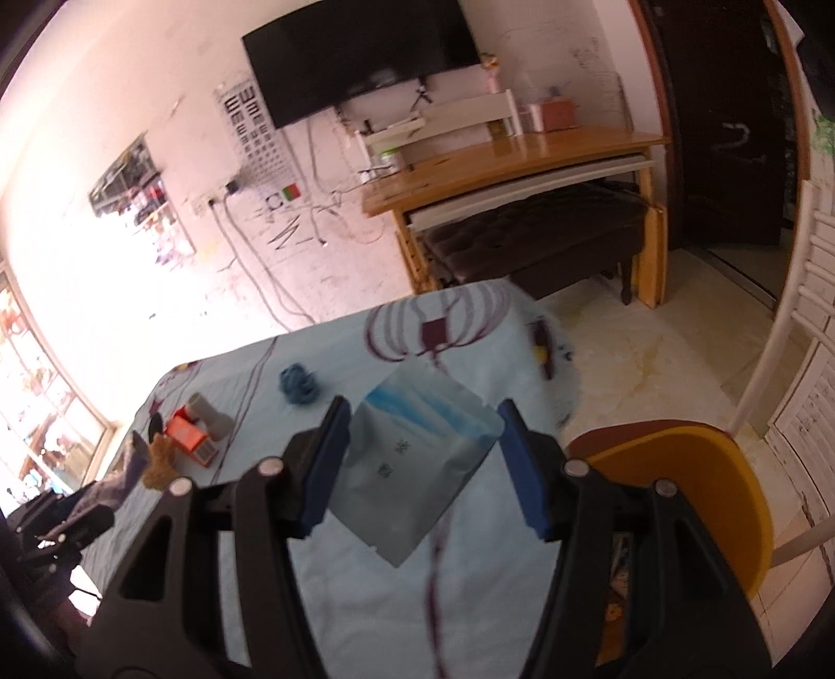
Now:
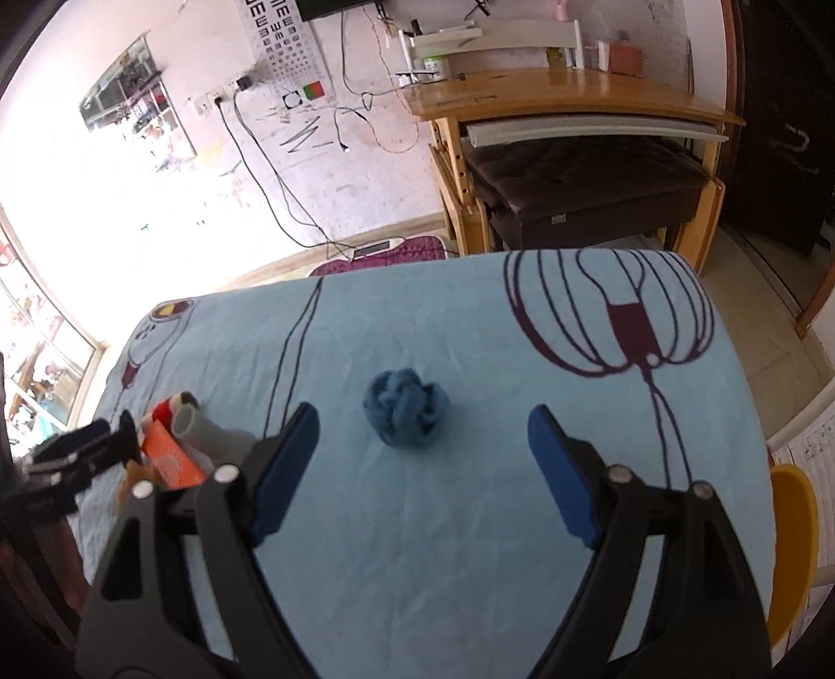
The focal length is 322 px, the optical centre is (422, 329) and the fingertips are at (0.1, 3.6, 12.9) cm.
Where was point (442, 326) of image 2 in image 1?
[331, 349]
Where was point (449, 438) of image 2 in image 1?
[320, 399]
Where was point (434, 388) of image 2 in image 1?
[312, 374]
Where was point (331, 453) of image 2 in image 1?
[267, 415]
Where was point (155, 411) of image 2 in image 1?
[175, 413]
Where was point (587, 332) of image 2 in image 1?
[404, 340]
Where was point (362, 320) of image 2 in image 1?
[293, 353]
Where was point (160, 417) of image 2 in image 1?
[179, 414]
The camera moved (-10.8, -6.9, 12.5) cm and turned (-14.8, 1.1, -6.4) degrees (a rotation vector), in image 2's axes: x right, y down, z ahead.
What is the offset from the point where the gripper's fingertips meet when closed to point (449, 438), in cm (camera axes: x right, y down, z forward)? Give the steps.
In image 1: (320, 399)
Lens distortion: too large to triangulate
Depth ≈ 14.2 cm
Right of the camera ≈ 1.2 cm
Down from the camera ≈ 5.0 cm
From the fingertips = (right, down, depth) - fingertips = (1.2, 5.0, 14.2) - (0.1, 3.6, 12.9) = (1.1, 1.4, 1.3) cm
Between the fingers? maybe
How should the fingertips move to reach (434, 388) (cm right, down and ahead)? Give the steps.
In image 1: (312, 374)
Lens distortion: too large to triangulate
Depth ≈ 13.9 cm
Right of the camera = (x - centre x) · depth / focal length = (434 - 422) · 13.9 / 322 = 0.5 cm
Down from the camera = (y - centre y) · depth / focal length = (388 - 329) · 13.9 / 322 = 2.5 cm
From the fingertips = (right, down, depth) - fingertips = (0.5, 2.5, 13.9) - (0.1, 3.6, 12.9) = (0.4, -1.1, 1.0) cm
Between the fingers? maybe
